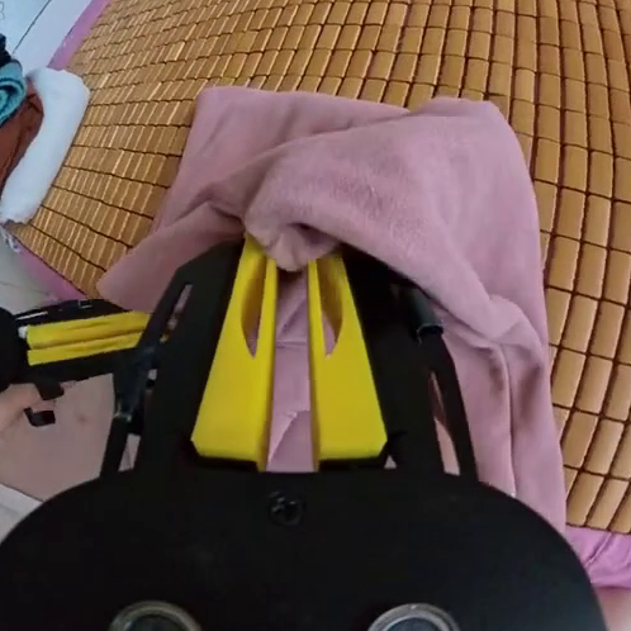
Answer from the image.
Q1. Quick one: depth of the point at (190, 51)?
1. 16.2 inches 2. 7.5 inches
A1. 1.

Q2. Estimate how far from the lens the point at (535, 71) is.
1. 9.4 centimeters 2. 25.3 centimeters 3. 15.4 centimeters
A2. 2.

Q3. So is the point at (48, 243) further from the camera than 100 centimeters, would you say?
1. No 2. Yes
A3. 1.

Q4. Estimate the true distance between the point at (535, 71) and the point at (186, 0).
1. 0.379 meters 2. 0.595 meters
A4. 2.

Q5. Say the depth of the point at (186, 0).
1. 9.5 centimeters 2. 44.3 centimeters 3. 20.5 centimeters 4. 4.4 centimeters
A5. 2.

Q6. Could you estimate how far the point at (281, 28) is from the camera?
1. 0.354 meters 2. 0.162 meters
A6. 1.

